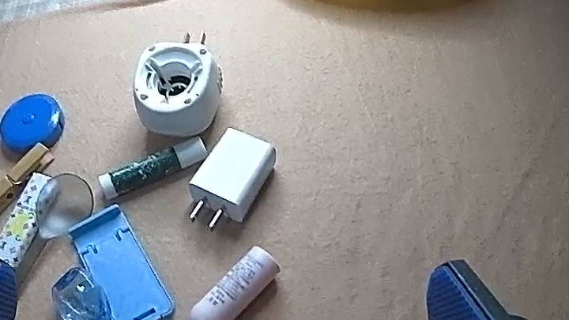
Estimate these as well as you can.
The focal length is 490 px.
Q1. Pretend the robot grabs the wooden clothespin and brings it to the white plug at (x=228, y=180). Does the gripper carry it left or right in the frame?
A1. right

Q2. As seen in the frame, should the blue round lid be carried up or down to reach the white plug?
A2. down

Q3. Left or right: which way does the white plug travel to reach the blue round lid in this shot?
A3. left

Q4. Is the width of the white plug too great for fingers that open to 0.73 inches? (yes/no)
A4. Yes

